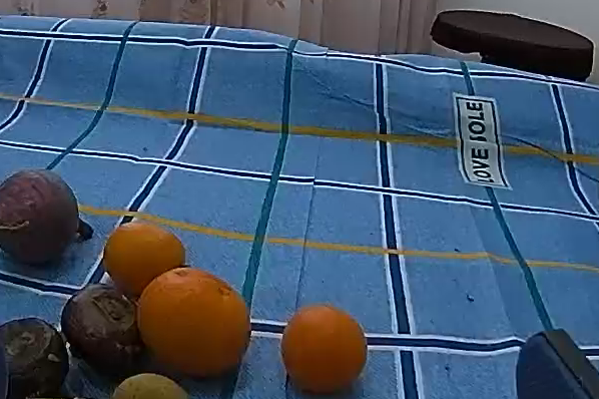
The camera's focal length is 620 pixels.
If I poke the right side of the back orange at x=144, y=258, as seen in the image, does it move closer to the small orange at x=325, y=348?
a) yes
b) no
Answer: b
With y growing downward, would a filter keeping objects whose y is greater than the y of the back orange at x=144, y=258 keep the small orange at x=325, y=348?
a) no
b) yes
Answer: b
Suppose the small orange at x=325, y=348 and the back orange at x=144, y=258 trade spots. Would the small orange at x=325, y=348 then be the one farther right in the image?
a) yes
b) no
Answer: b
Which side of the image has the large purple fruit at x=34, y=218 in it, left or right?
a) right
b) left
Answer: b
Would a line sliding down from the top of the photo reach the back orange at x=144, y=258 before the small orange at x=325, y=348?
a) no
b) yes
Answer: b
